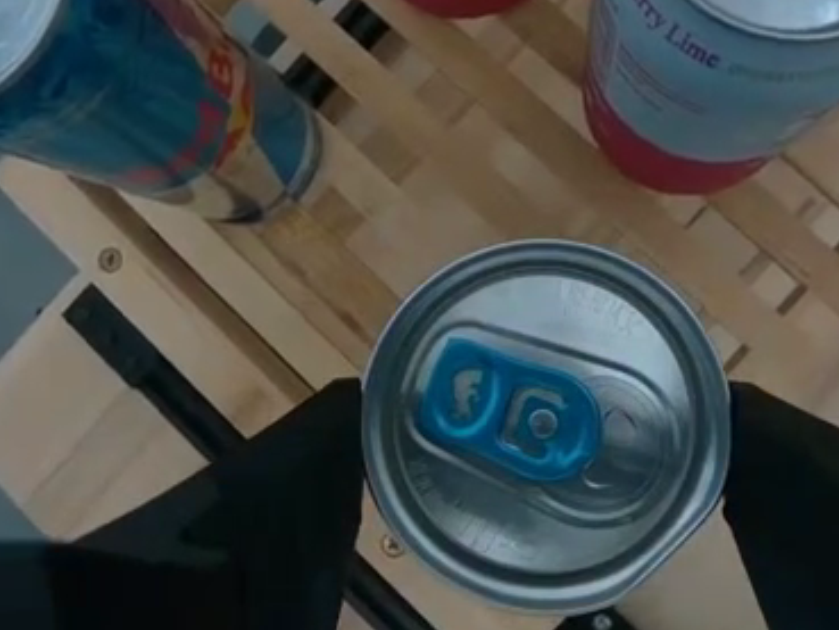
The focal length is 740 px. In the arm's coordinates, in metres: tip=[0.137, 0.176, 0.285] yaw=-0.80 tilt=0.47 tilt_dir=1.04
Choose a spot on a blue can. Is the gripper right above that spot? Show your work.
Blue can: pixel (30, 37)
Where the gripper would land: (559, 424)
Gap right in the picture ≈ -0.086 m
Gap up in the picture ≈ 0.063 m
Picture right, in the arm's axes = (cos(yaw), sin(yaw)) = (cos(-0.80), sin(-0.80)) = (0.697, -0.717)
Picture up, in the arm's axes = (-sin(yaw), cos(yaw)) = (0.717, 0.697)
Move = gap right * picture right + gap up * picture up = -0.086 * (0.697, -0.717) + 0.063 * (0.717, 0.697) = (-0.015, 0.106) m
Target = tip + move = (0.137, 0.176) + (-0.015, 0.106) = (0.122, 0.282) m
Distance to move = sqrt((-0.015)^2 + 0.106^2) = 0.107 m
Lined up (within 0.02 m)? 0.107 >= 0.02, so no
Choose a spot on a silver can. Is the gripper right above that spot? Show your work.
Silver can: pixel (542, 426)
Where the gripper would land: (559, 424)
Gap right in the picture ≈ -0.002 m
Gap up in the picture ≈ 0.001 m
Picture right, in the arm's axes = (cos(yaw), sin(yaw)) = (cos(-0.80), sin(-0.80)) = (0.697, -0.717)
Picture up, in the arm's axes = (-sin(yaw), cos(yaw)) = (0.717, 0.697)
Move = gap right * picture right + gap up * picture up = -0.002 * (0.697, -0.717) + 0.001 * (0.717, 0.697) = (-0.001, 0.002) m
Target = tip + move = (0.137, 0.176) + (-0.001, 0.002) = (0.136, 0.178) m
Distance to move = sqrt((-0.001)^2 + 0.002^2) = 0.002 m
Lined up (within 0.02 m)? 0.002 < 0.02, so yes
